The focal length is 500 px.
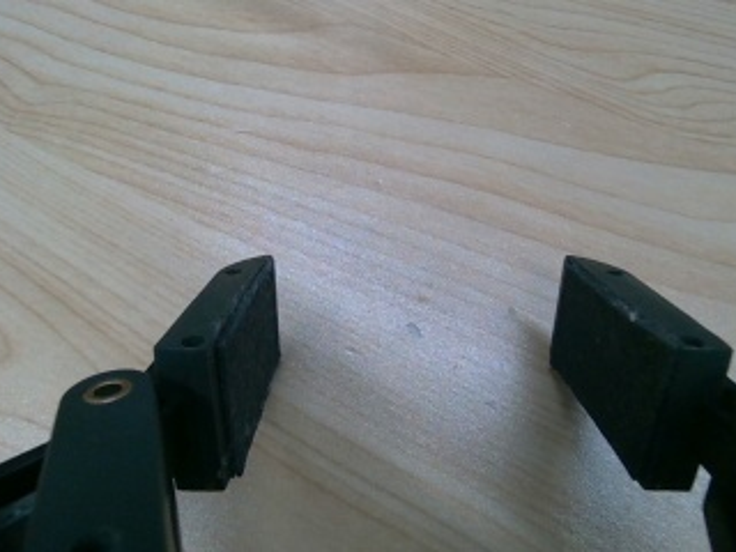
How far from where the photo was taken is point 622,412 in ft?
0.24

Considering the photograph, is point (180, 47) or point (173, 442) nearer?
point (173, 442)

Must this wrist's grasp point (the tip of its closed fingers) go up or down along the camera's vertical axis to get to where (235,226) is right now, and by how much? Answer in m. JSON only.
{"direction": "up", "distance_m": 0.019}

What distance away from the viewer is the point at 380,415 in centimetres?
10.4

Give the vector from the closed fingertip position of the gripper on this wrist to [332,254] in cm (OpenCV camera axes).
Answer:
(-1.9, -1.2, 1.1)

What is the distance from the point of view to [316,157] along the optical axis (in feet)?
0.45

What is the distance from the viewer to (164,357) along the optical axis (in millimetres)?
65

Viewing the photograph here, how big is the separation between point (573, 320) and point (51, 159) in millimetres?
139

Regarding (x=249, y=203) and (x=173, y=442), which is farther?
(x=249, y=203)

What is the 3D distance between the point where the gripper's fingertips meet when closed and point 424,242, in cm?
1.9

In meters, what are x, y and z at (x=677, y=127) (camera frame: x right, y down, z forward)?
(0.091, -0.044, 0.144)

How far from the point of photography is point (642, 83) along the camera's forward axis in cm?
15.3

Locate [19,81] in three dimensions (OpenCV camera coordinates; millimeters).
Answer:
(-106, -59, 153)

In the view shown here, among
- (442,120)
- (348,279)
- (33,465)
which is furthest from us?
(442,120)

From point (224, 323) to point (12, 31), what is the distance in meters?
0.16

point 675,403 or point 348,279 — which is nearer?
point 675,403

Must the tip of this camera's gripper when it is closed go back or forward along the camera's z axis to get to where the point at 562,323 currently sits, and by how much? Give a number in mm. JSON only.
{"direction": "back", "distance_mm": 20}

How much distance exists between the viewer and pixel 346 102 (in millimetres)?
148

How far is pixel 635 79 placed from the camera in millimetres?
153

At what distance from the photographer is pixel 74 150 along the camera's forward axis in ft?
0.46

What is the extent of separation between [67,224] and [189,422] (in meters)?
0.09

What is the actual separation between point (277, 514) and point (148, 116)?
0.376 feet

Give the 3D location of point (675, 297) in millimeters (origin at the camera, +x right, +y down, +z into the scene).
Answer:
(73, 5, 117)

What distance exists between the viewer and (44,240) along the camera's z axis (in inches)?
4.91

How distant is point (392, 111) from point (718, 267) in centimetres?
9.5

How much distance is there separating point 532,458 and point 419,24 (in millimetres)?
139

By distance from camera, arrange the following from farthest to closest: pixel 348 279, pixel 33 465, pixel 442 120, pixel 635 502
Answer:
pixel 442 120, pixel 348 279, pixel 635 502, pixel 33 465
